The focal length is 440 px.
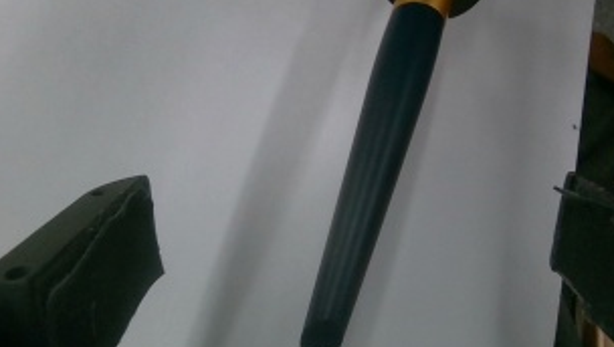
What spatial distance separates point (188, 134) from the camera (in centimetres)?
16.6

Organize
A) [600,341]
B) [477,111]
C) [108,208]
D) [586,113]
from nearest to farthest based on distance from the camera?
[108,208], [477,111], [600,341], [586,113]

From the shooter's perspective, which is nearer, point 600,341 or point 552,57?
point 552,57

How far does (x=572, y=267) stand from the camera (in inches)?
3.50

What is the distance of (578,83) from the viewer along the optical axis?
0.616 feet

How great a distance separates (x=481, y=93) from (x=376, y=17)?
0.056m

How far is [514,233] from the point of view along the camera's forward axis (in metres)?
0.162

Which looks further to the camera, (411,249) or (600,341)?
(600,341)

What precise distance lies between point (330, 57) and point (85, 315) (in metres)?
0.141

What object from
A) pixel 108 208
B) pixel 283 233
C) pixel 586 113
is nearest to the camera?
pixel 108 208

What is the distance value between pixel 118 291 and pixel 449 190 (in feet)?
0.409

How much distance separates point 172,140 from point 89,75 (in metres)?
0.044

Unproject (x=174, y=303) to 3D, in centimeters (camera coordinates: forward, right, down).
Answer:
(14.5, -4.3, 4.3)

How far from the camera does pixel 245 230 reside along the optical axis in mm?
155

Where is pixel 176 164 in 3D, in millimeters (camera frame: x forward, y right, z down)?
(161, -48, -3)

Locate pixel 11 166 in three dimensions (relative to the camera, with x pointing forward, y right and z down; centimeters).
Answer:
(15.6, -10.5, -0.3)

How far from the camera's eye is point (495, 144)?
17.4cm

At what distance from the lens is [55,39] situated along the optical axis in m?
0.175

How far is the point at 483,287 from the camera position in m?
0.155

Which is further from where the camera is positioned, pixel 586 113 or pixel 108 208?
pixel 586 113

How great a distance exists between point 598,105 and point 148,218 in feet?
1.105

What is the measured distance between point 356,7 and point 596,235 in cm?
14.4

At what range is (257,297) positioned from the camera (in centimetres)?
14.8
